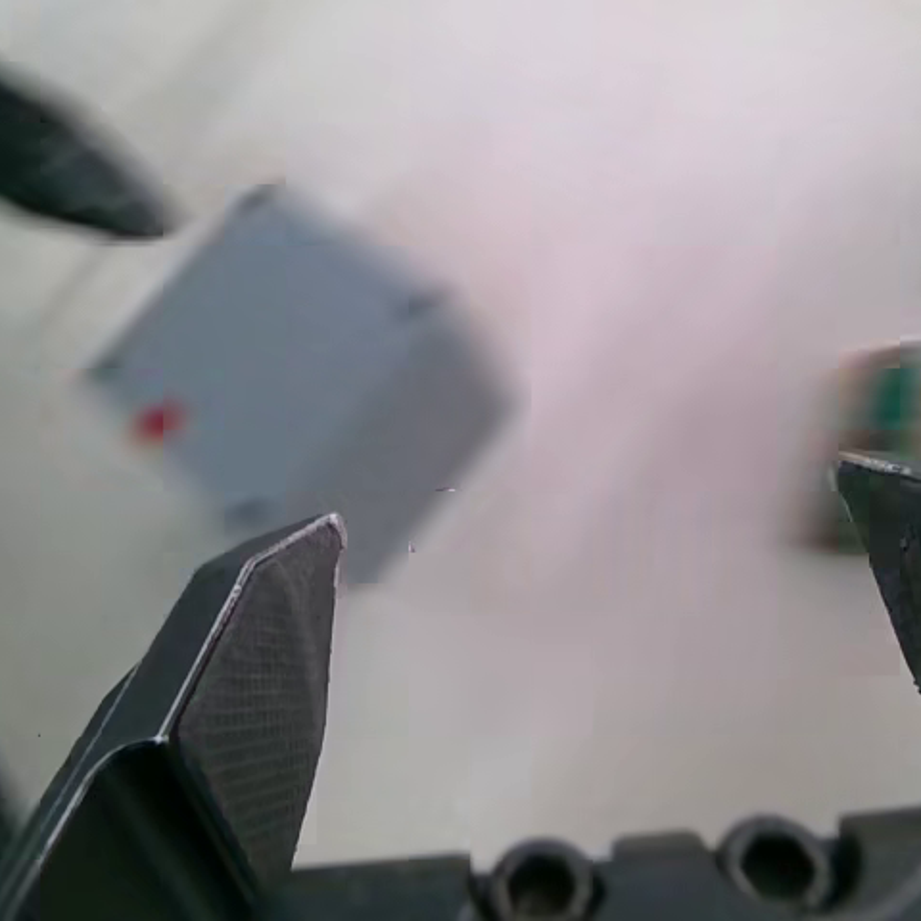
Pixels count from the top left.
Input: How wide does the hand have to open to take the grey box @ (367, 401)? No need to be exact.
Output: roughly 0.08 meters
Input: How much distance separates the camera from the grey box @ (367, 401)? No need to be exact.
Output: roughly 0.16 meters
